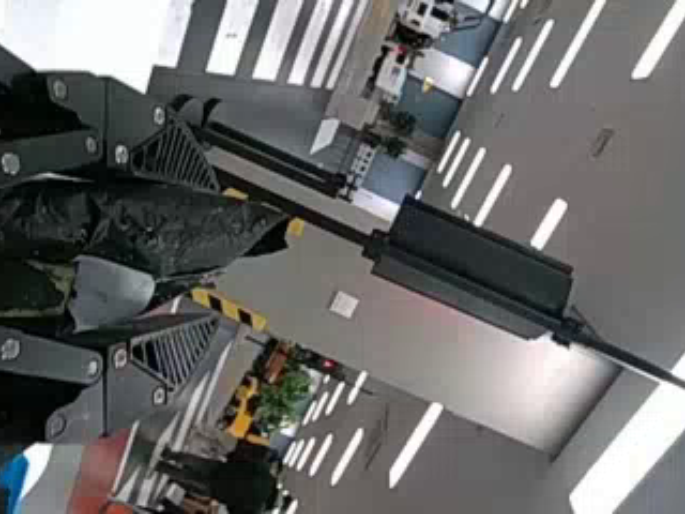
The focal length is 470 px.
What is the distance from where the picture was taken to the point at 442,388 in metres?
2.558

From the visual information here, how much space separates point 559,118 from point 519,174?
814 millimetres

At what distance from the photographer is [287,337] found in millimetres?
2573

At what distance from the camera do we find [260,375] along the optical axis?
887.4 centimetres

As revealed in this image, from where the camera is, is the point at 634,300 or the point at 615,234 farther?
the point at 615,234

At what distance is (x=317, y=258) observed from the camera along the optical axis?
241.8 cm

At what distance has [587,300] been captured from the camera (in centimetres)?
302.7

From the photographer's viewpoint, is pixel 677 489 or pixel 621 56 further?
pixel 621 56

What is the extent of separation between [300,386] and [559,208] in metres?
6.461

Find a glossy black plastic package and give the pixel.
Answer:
(140, 225)

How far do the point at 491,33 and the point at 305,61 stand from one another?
24.170 ft

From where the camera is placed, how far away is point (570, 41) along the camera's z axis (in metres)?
5.829

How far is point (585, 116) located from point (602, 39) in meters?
1.124

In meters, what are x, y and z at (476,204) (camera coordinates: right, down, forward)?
(2.019, -0.791, 6.881)

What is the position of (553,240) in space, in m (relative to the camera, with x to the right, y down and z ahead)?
(1.820, -0.139, 3.902)

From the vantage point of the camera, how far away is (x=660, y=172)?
2812 mm

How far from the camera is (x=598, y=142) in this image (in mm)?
3841

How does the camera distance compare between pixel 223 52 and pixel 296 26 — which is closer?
pixel 223 52
